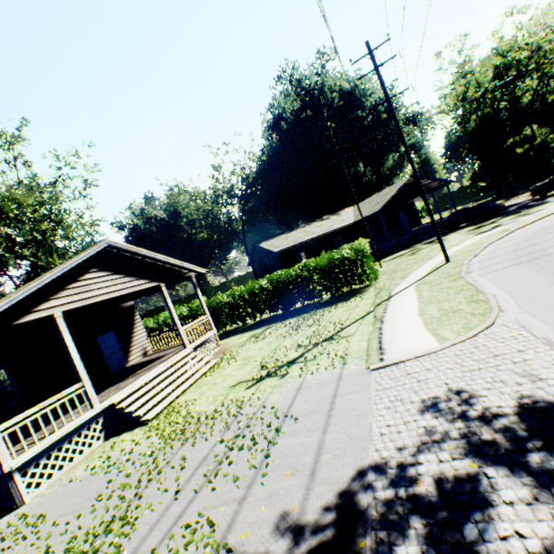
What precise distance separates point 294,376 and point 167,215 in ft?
194

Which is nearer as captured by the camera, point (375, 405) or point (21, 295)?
point (375, 405)

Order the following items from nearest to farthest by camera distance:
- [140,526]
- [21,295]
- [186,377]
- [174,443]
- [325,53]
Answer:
1. [140,526]
2. [174,443]
3. [21,295]
4. [186,377]
5. [325,53]

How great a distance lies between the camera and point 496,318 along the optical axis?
23.7ft

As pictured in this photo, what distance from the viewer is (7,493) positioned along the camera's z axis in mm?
8359

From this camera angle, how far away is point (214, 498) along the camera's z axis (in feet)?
16.1

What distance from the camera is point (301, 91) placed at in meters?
43.2

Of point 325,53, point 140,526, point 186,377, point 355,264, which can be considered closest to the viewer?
point 140,526

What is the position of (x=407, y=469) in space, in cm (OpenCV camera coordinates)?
(181, 265, 400)

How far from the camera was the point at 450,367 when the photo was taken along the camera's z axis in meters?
5.88

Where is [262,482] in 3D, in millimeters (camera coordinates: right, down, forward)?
(-249, 3416, 4795)

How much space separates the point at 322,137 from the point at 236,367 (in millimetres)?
41631

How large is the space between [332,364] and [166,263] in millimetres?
10154

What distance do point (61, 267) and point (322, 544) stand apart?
33.8 ft

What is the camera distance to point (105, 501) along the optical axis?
596 cm

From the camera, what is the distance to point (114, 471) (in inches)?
282

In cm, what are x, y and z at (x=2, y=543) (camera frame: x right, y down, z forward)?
(-576, 559, 601)

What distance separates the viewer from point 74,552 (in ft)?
16.0

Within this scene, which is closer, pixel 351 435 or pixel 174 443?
pixel 351 435

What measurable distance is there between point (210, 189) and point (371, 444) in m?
43.9

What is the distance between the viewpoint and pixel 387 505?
361cm

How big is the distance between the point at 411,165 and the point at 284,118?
46.0 m

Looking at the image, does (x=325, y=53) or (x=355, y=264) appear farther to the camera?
(x=325, y=53)
